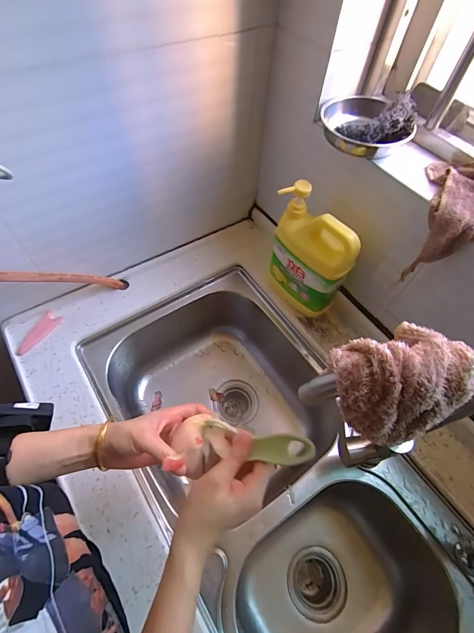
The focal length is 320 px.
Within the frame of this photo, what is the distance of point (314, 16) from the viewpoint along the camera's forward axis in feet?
1.407

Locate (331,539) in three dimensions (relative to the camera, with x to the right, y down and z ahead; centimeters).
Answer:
(18.4, 43.1, 62.1)

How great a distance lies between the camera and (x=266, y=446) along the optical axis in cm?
33.0

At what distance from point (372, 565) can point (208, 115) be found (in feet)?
2.812

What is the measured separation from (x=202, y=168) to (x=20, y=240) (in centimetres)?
33.9

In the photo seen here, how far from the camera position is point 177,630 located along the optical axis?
0.270 meters

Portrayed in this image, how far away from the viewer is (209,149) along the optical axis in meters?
0.590

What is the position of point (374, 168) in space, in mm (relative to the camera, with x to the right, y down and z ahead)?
(207, -222, 483)

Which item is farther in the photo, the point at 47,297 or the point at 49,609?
the point at 47,297

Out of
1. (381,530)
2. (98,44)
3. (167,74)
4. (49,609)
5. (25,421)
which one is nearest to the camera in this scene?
(49,609)

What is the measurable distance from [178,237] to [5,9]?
0.412 m

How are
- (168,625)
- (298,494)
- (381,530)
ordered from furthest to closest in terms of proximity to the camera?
(381,530) > (298,494) > (168,625)

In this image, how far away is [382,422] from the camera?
9.83 inches

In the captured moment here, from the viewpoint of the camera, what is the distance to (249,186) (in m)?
0.708

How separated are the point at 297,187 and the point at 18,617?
1.773ft

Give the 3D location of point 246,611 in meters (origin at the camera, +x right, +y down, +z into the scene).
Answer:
(0.016, 0.505, 0.548)

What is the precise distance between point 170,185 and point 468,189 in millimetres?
472

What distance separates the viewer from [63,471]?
0.354m

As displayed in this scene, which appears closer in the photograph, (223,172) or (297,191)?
(297,191)

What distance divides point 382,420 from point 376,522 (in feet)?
1.610

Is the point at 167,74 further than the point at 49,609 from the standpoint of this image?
Yes

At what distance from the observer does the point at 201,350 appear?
0.814 meters

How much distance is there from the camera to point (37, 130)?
0.417 m
